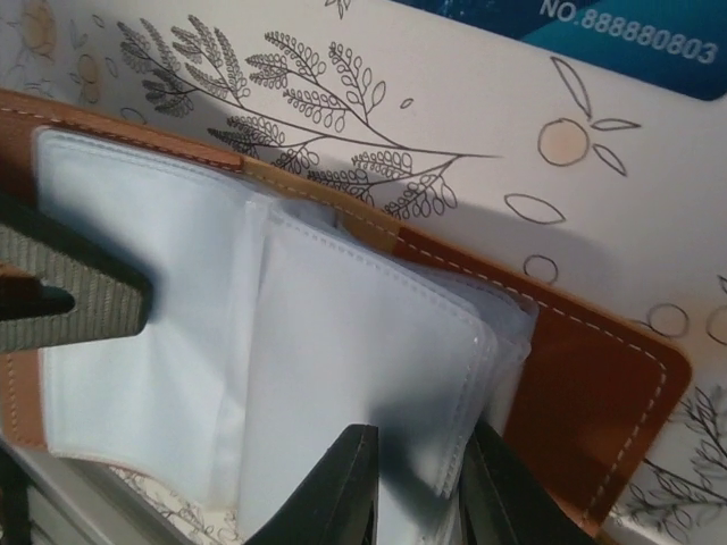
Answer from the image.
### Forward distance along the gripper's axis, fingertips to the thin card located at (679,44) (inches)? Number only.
0.3

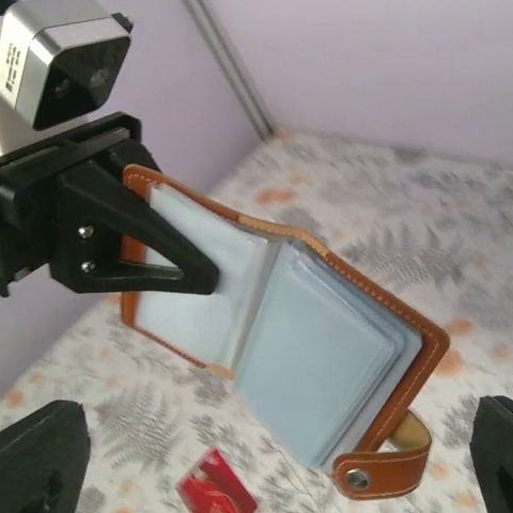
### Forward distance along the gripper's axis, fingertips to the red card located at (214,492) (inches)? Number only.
8.9

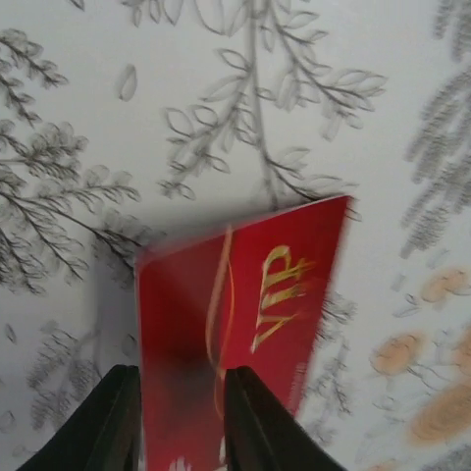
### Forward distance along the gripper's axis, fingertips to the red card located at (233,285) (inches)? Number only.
0.3

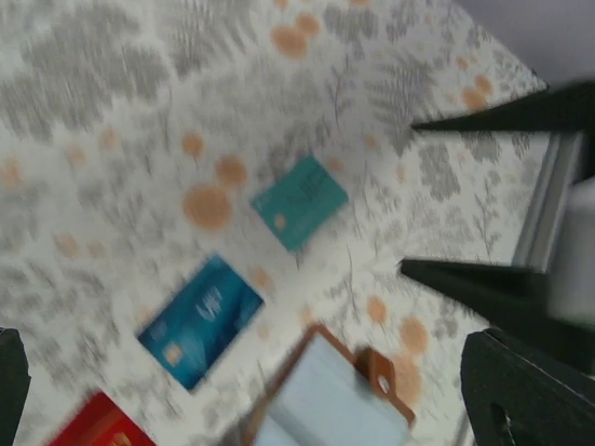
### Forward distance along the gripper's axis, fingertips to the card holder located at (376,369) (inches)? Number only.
7.1

